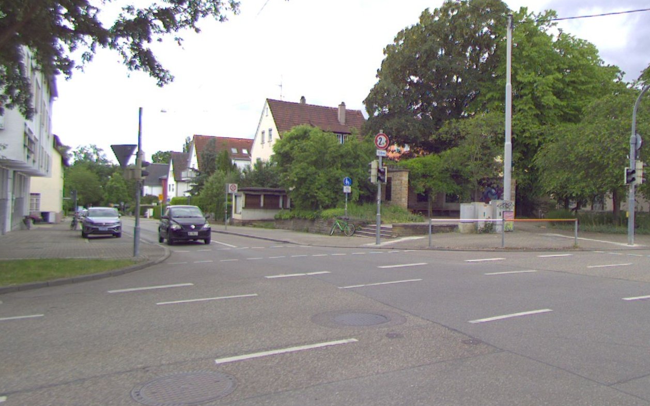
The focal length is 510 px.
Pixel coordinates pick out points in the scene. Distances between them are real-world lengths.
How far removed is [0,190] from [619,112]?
31.7m

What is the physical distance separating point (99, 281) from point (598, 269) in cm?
987

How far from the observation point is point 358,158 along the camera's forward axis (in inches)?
1222

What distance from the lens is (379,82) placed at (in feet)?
116

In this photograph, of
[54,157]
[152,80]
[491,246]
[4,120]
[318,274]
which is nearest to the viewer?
[318,274]

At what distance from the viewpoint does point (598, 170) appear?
21.4 m

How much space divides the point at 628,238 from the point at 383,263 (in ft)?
37.5

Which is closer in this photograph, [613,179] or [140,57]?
[140,57]

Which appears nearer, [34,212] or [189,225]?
[189,225]

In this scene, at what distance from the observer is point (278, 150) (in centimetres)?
3822

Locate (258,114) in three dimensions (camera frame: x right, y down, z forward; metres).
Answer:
(-6.87, -8.86, 54.00)

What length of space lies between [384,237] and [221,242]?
6.20 meters

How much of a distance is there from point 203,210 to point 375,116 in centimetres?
2387

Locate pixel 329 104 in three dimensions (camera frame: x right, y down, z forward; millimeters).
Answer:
(570, -10315, 55315)

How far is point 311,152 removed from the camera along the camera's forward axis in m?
30.3

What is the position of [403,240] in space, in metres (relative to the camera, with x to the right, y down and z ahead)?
(2.92, 1.34, 18.47)

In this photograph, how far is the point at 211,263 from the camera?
41.5 feet

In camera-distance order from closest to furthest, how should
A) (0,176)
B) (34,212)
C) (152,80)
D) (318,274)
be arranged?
1. (318,274)
2. (152,80)
3. (0,176)
4. (34,212)

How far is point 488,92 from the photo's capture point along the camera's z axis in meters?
35.2

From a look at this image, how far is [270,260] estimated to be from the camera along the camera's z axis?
1306 centimetres

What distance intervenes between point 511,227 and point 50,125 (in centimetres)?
3975

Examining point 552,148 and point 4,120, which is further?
point 552,148

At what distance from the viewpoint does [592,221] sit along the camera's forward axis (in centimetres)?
2267
